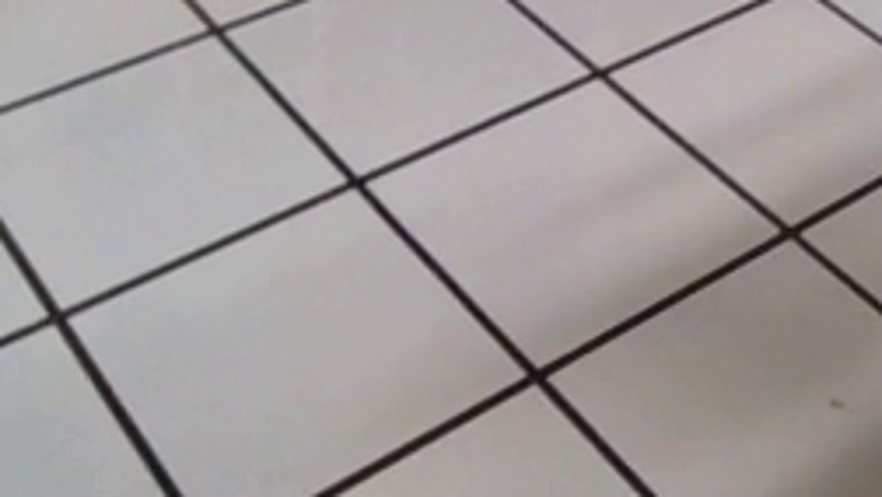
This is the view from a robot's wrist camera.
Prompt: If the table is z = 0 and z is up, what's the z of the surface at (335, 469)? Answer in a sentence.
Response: Relative to the table, the height of the surface at (335, 469) is 0 millimeters.

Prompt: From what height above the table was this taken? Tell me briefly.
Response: The lens's height over the table is 310 millimeters.

